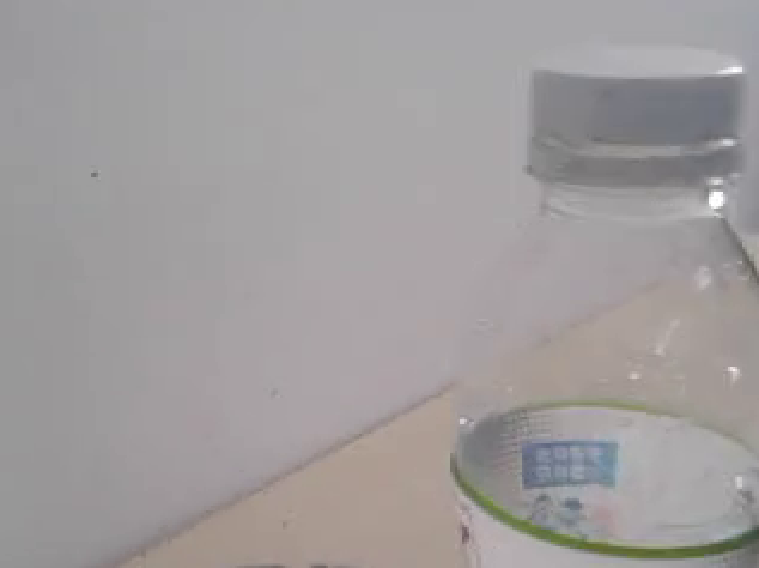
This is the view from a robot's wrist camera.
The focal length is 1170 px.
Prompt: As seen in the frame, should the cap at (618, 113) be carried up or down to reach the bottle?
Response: down

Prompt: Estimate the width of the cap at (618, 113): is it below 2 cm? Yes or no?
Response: no

